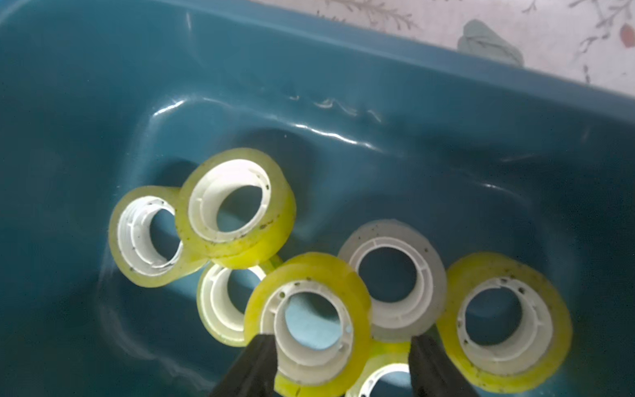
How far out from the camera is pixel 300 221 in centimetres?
13.9

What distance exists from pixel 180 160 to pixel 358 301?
11.6cm

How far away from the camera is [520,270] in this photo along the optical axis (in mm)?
102

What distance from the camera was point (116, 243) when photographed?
143mm

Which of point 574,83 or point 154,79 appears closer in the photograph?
point 574,83

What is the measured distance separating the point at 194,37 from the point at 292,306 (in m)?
0.116

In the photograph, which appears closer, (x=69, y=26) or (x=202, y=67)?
(x=69, y=26)

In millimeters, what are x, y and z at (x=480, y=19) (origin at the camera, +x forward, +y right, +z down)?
(123, 77, -79)

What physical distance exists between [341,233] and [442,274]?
49 mm

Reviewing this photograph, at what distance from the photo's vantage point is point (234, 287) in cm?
14.7

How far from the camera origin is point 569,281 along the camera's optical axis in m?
0.108

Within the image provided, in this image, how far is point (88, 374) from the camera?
14.1 cm

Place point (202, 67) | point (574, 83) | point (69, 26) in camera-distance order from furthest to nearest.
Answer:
point (202, 67)
point (69, 26)
point (574, 83)

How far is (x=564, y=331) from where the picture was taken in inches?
3.82

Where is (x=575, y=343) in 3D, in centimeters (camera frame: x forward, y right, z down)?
(10.3, 10.5, 5.5)

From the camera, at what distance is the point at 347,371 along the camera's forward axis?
0.102 m

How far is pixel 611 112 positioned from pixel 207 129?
157 millimetres

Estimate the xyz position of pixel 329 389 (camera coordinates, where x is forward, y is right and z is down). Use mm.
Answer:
(102, 5, 66)

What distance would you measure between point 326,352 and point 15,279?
0.133 m

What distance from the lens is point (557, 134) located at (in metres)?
0.071

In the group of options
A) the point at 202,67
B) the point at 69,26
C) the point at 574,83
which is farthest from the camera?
the point at 202,67

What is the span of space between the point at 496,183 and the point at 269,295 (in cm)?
10.6
